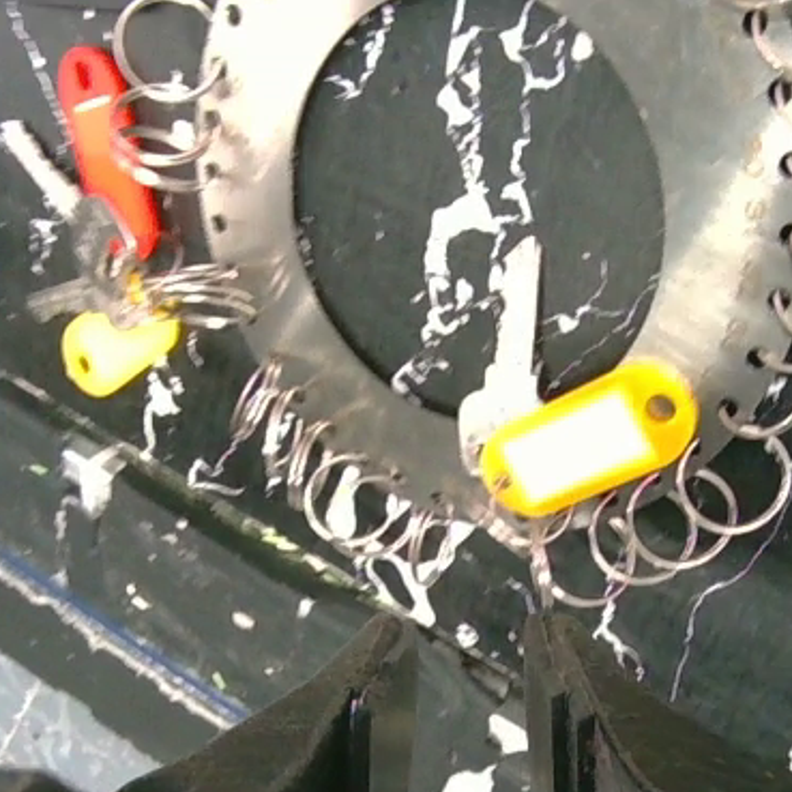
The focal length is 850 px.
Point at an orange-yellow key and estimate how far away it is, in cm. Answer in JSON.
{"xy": [623, 426], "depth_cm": 17.1}
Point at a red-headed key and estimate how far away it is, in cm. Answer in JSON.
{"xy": [89, 76], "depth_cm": 20.1}
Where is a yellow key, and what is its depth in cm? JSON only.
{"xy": [104, 355], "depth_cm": 23.5}
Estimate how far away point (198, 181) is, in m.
0.198
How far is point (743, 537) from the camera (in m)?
0.183
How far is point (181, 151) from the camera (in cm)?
19.8
